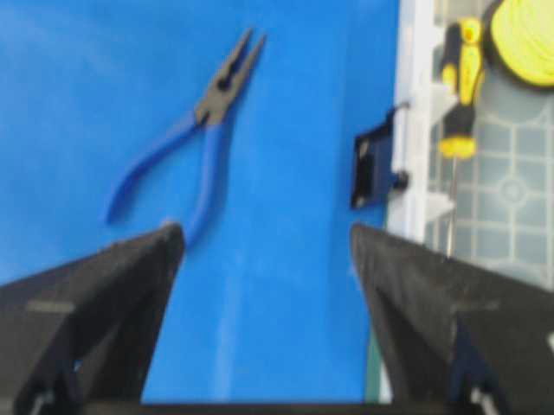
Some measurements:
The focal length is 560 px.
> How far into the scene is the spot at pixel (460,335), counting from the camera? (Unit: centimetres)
8.3 cm
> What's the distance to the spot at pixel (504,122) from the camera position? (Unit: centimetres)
36.8 cm
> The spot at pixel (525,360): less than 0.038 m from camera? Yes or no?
No
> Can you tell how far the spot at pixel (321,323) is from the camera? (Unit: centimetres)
31.5 cm
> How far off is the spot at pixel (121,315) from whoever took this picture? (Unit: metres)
0.110 m
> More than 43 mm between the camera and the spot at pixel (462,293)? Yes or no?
Yes
